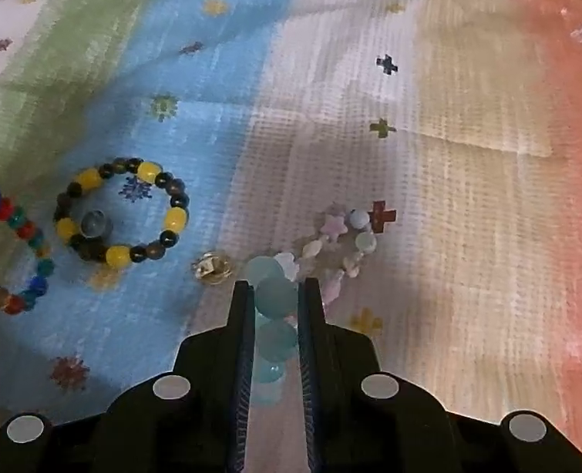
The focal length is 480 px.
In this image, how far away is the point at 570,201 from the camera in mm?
259

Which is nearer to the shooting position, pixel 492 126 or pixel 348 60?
pixel 492 126

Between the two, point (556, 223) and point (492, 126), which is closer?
point (556, 223)

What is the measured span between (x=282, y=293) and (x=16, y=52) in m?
0.344

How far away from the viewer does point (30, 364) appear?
0.730ft

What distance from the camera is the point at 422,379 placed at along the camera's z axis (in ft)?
0.715

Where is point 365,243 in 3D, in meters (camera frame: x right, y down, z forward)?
(0.039, 0.004, 0.250)

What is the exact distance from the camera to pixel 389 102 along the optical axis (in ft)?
0.950

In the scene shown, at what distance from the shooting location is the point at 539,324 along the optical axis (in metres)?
0.229

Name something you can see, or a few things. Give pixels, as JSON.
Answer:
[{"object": "yellow-and-dark bracelet", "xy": [123, 220]}, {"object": "multicoloured bead bracelet", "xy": [6, 251]}]

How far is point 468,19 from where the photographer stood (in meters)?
0.331

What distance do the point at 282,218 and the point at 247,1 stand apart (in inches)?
7.74

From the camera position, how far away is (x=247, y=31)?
12.73 inches

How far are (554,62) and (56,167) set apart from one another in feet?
1.221

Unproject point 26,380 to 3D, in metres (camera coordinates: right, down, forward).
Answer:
(-0.140, 0.081, 0.218)

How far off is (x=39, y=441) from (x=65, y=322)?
0.634 ft

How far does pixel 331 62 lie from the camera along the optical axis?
1.003 ft

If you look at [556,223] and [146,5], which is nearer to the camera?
[556,223]
